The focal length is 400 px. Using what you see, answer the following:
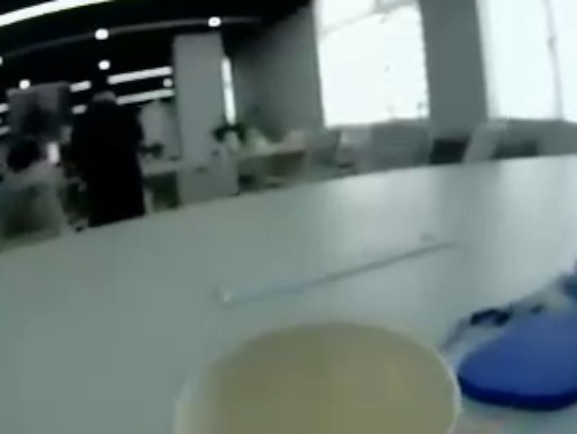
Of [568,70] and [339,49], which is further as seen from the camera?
[339,49]

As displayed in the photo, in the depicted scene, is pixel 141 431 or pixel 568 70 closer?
pixel 141 431

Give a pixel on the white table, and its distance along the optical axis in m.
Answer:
(318, 241), 0.501 m

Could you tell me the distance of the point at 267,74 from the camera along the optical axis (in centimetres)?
580.9

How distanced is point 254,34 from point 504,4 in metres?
4.467

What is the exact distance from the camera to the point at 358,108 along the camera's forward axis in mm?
4021

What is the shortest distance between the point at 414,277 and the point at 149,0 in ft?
17.383

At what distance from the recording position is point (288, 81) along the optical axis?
5286 mm

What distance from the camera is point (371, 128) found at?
2695 millimetres

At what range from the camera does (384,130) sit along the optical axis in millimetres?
2645

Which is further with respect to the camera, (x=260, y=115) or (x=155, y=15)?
(x=260, y=115)

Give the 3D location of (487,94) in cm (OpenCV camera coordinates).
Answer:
(140.7, -93.3, 254.5)

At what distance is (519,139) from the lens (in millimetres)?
2393

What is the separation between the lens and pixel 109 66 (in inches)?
212.78

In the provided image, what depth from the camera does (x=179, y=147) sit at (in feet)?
17.744

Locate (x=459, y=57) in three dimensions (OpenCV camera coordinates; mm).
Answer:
(1279, -1281, 2718)

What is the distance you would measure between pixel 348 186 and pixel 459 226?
1.413 ft

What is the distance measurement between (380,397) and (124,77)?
20.858 ft
